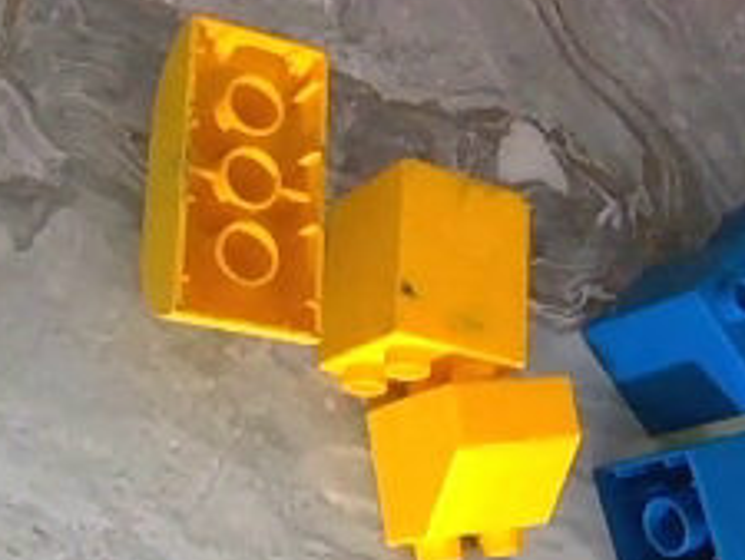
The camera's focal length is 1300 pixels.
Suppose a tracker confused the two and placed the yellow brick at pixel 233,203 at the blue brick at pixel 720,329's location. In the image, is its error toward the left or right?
Right
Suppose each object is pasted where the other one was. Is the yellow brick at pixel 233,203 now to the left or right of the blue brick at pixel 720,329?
Right
